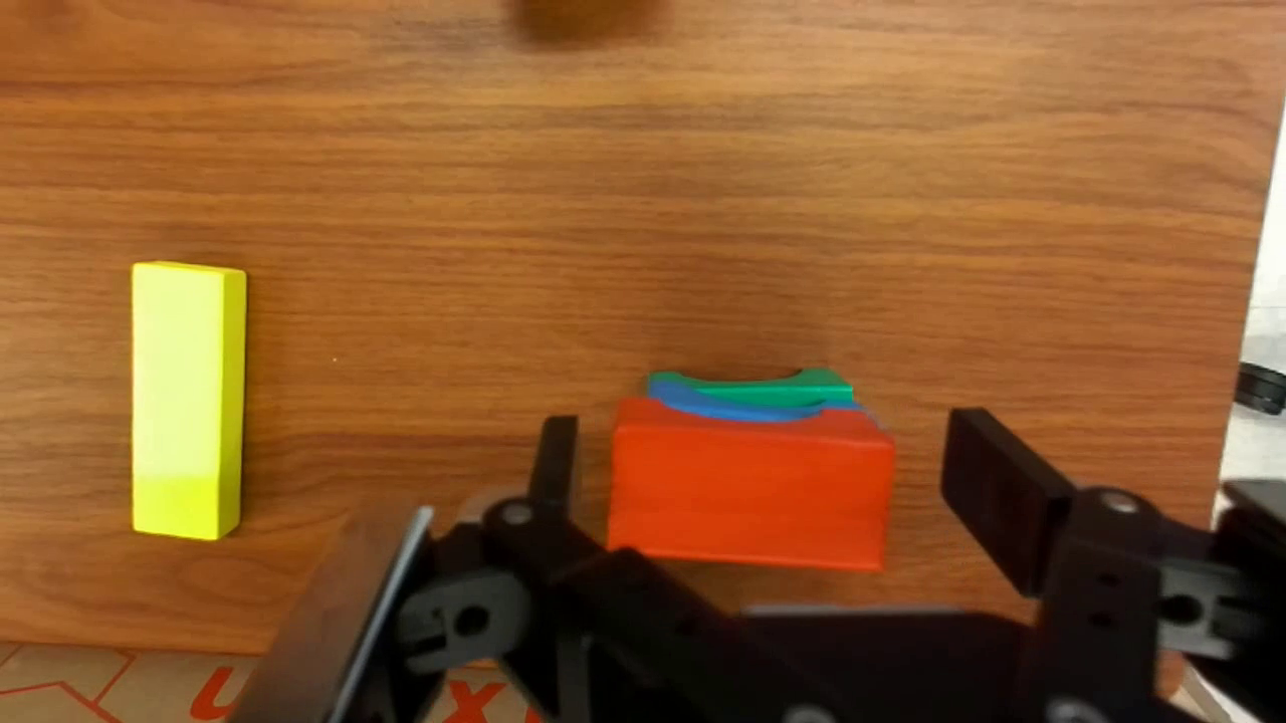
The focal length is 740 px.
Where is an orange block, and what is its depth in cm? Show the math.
Location: (734, 490)
Endpoints: (612, 474), (890, 492)
Apparent size = sqrt((890 - 612)^2 + (492 - 474)^2) = 279 px
Actual size ≈ 6.5 cm
Distance = focal length * actual size / apparent size = 740 * 6.5 / 279 = 17.2 cm
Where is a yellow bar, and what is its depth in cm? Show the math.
Location: (189, 297)
Endpoints: (189, 264), (189, 537)
Apparent size = 537 - 264 = 273 px
Actual size ≈ 9.2 cm
Distance = focal length * actual size / apparent size = 740 * 9.2 / 273 = 24.9 cm
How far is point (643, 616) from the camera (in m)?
0.09
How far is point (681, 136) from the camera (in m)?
0.24
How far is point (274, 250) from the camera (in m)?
0.25
